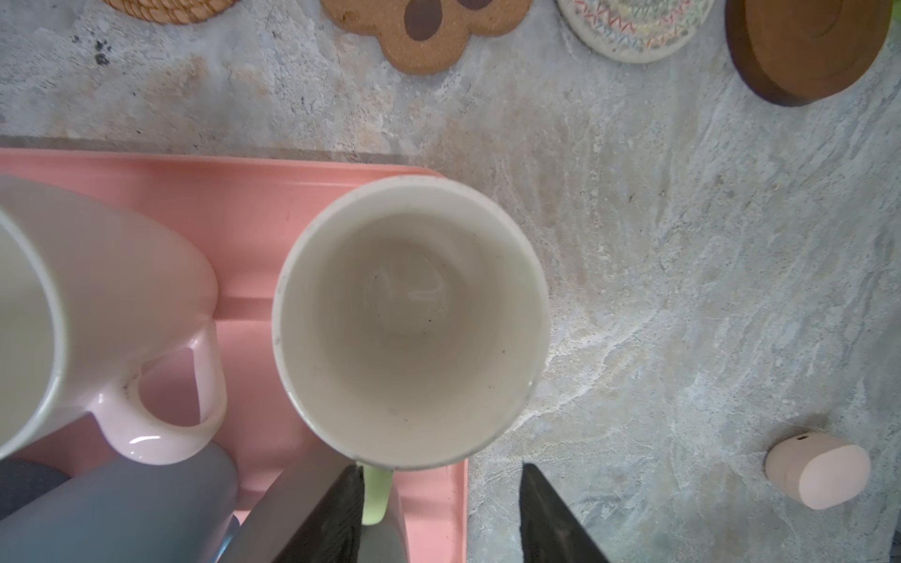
Gripper needs to face the handle at (x=157, y=442). What's the shift across and up/down?
Answer: 9.4 cm left / 0.0 cm up
